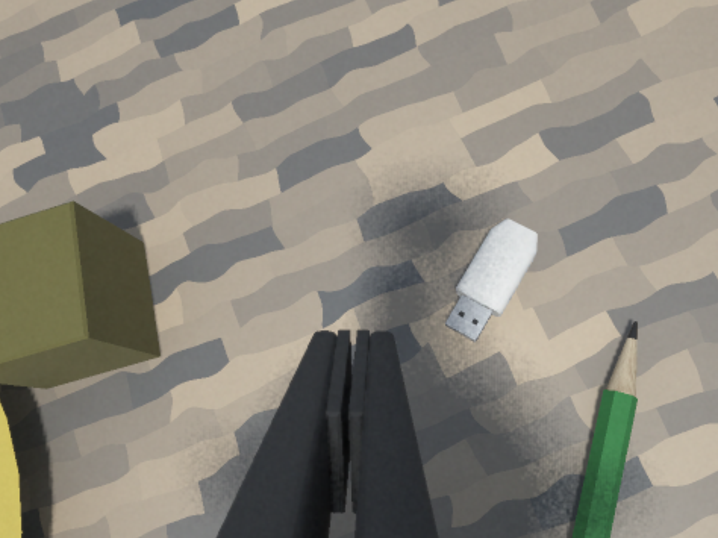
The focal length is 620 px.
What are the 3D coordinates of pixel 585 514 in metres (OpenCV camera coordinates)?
(0.069, 0.075, 0.186)

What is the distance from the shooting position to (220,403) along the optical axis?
0.226 m

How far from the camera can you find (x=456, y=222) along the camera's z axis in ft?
0.746

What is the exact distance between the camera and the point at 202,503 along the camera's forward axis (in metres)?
0.217

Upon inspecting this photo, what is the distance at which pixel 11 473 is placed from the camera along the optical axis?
21.2cm

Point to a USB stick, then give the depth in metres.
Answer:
(493, 278), 0.209 metres

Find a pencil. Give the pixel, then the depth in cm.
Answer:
(602, 487), 18.6 cm

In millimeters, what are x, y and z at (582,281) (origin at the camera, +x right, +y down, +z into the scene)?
(78, 4, 213)

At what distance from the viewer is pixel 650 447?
0.641ft

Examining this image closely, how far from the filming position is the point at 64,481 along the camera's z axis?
0.229 metres

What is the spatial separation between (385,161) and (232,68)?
0.263 ft

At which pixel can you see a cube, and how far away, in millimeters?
(47,300), 196 millimeters

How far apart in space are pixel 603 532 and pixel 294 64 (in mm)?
206

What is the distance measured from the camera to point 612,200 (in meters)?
0.219

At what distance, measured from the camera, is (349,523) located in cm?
20.6
